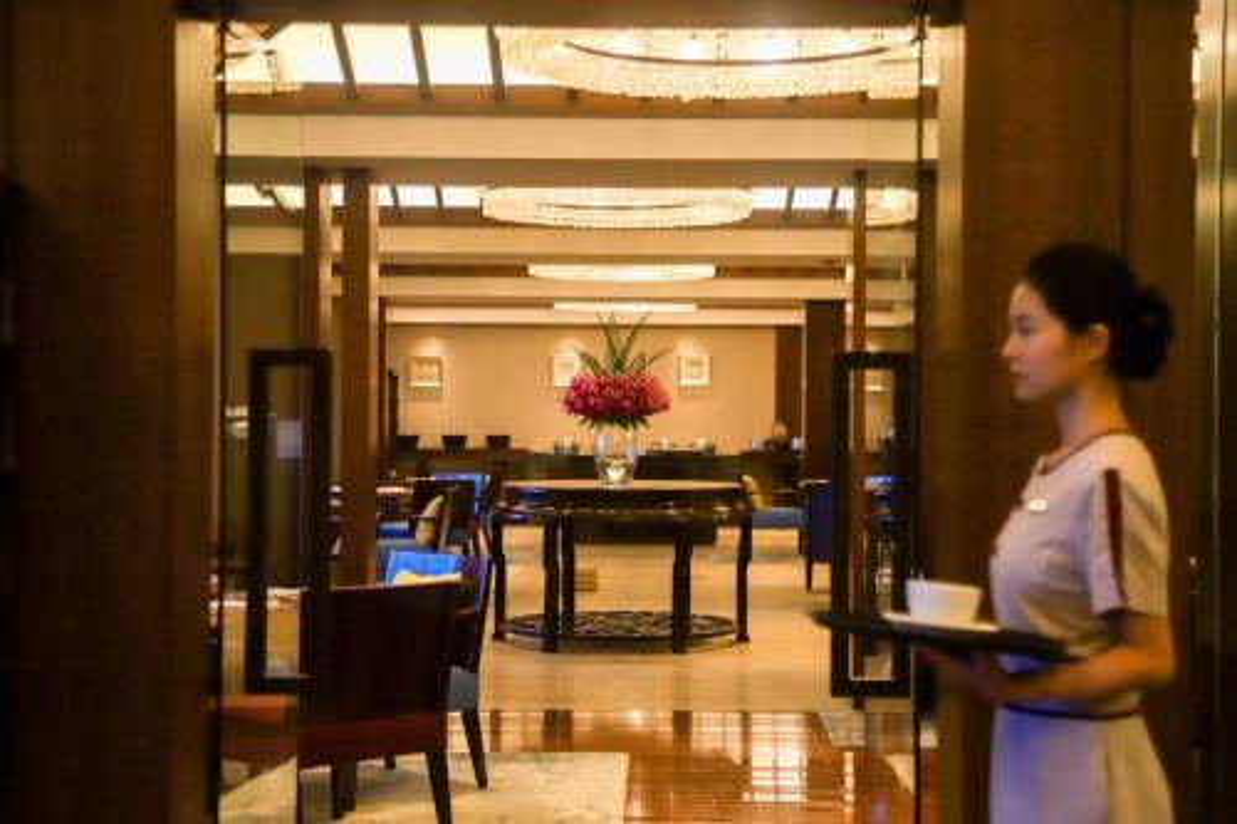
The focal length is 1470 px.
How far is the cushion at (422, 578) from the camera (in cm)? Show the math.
Endpoints: (393, 578), (462, 578)
Actual size ≈ 25.6 cm
Size in pixels = 462 - 393 = 69 px
Distance = focal length × actual size / size in pixels = 1470 × 25.6 / 69 = 545.4 cm
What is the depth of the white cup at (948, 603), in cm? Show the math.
Endpoints: (905, 596), (980, 606)
Actual size ≈ 10.4 cm
Size in pixels = √((980 - 905)² + (606 - 596)²) = 76 px
Distance = focal length × actual size / size in pixels = 1470 × 10.4 / 76 = 201.2 cm
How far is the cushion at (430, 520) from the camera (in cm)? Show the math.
Endpoints: (436, 495), (425, 546)
Actual size ≈ 35.5 cm
Size in pixels = √((436 - 425)² + (546 - 495)²) = 52 px
Distance = focal length × actual size / size in pixels = 1470 × 35.5 / 52 = 1003.6 cm
